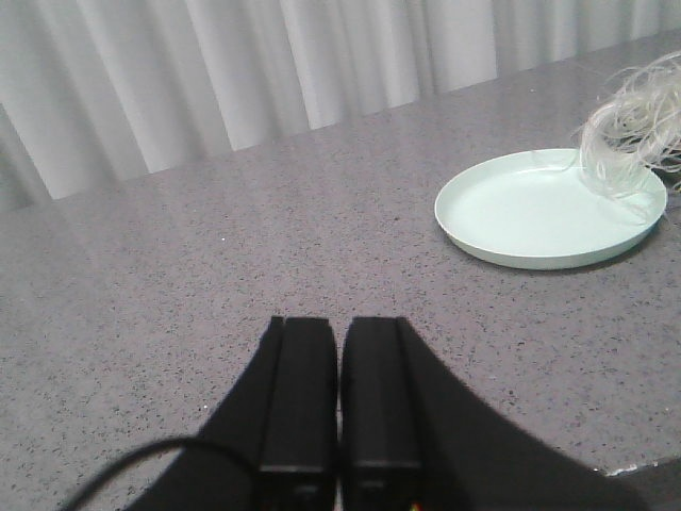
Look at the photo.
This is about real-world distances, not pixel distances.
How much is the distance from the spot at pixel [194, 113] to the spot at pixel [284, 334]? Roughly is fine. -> 30 inches
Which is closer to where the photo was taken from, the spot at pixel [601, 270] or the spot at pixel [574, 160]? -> the spot at pixel [601, 270]
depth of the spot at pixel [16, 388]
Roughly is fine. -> 17 inches
